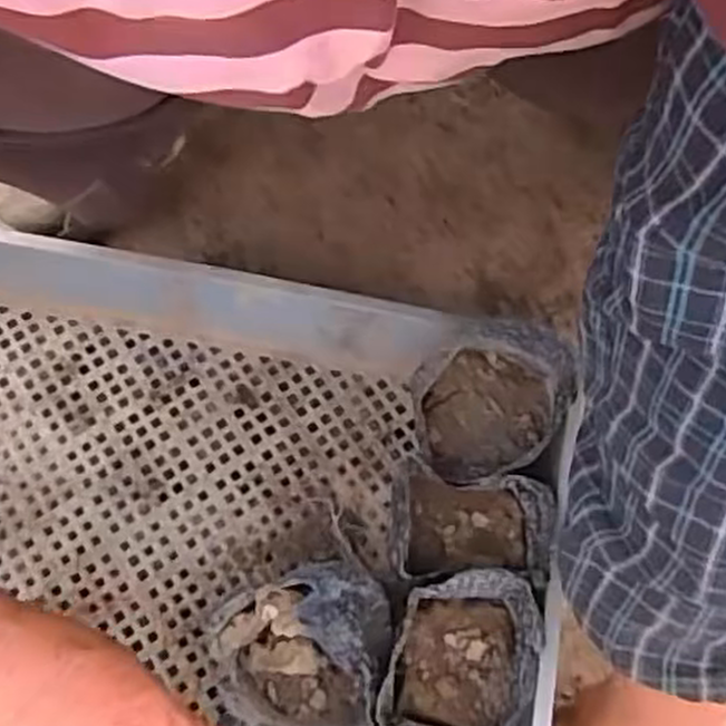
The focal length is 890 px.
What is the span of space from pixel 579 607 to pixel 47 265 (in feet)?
1.178

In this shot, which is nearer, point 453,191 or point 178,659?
point 178,659

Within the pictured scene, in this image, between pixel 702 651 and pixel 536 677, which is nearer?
pixel 702 651

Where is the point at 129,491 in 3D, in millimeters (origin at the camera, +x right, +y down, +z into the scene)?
(-127, 70, 481)

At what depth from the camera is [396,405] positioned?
0.507 meters

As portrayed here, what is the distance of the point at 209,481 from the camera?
1.585ft

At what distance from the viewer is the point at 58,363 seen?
507 millimetres

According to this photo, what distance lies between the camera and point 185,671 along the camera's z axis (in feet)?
1.476

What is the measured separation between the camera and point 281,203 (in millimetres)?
608

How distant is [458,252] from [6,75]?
380 millimetres

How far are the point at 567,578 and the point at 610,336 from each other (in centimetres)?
10.9

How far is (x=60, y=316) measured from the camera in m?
0.518

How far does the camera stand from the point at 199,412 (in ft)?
1.636

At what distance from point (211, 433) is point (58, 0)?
311 millimetres

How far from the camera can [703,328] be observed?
23.8cm

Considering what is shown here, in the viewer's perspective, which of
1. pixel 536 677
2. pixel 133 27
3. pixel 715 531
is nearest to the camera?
pixel 133 27

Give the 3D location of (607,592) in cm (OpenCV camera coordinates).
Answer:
(9.2, 8.7, 33.4)

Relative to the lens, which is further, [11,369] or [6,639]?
[11,369]

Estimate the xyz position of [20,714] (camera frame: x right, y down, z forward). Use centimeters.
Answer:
(-12.8, 13.2, 33.0)

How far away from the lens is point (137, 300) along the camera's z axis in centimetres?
52.0

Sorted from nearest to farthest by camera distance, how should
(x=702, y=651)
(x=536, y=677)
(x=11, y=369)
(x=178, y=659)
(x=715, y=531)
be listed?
1. (x=715, y=531)
2. (x=702, y=651)
3. (x=536, y=677)
4. (x=178, y=659)
5. (x=11, y=369)

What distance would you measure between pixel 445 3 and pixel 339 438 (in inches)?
11.58

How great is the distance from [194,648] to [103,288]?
0.214 m
